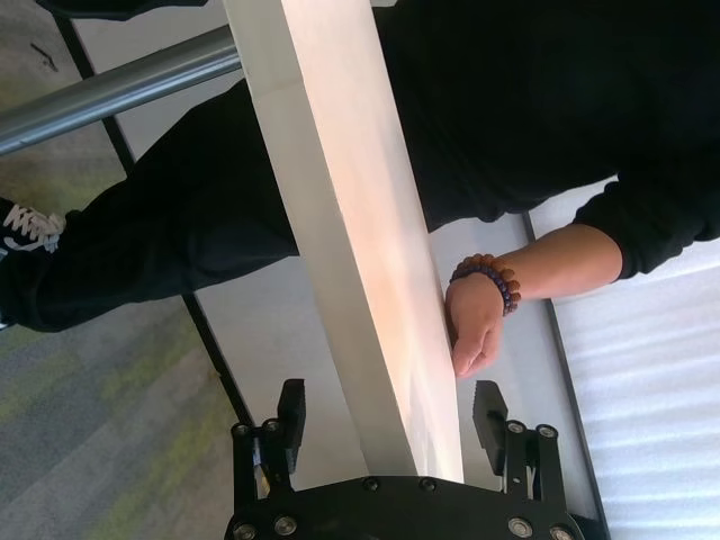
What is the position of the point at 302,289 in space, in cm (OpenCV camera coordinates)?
(-16.6, 4.9, 127.9)

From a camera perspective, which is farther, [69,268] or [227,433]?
[227,433]

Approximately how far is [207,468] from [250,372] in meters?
0.300

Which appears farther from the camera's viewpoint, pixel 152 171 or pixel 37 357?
pixel 37 357

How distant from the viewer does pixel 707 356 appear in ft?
3.667

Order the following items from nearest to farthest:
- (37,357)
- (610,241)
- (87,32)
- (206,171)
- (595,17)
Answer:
(595,17)
(610,241)
(206,171)
(37,357)
(87,32)

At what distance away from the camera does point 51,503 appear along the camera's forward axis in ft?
2.619

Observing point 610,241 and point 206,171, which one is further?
point 206,171

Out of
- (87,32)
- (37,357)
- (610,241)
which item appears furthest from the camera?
(87,32)

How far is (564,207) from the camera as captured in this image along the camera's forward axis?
3.557 ft

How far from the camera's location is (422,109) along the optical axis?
56.4cm

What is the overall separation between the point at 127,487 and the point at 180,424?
216 millimetres

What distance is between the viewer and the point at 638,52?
453mm

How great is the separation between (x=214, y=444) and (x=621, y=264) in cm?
115.5

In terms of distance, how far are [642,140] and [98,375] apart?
1.082 m

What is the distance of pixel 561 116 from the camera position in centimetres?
51.1

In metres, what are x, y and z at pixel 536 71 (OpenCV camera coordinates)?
(0.197, -0.225, 0.492)

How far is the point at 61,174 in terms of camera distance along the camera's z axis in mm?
1025

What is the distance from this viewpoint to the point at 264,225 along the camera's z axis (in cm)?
65.5

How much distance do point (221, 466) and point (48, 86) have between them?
1090 mm

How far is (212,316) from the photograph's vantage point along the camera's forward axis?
1.362 m

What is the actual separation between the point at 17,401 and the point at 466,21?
0.951 meters

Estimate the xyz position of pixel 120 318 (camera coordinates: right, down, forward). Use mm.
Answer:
(-581, 113, 1073)
